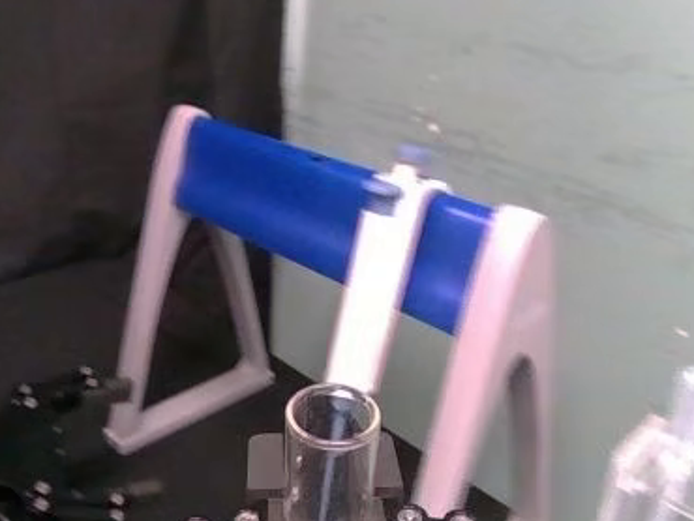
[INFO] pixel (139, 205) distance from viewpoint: 919 millimetres.
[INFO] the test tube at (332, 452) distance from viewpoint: 135 millimetres.
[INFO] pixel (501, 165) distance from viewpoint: 850 millimetres.
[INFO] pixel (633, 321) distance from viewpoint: 798 millimetres.
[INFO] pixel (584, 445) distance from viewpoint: 883 millimetres.
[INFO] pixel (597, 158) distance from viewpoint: 773 millimetres.
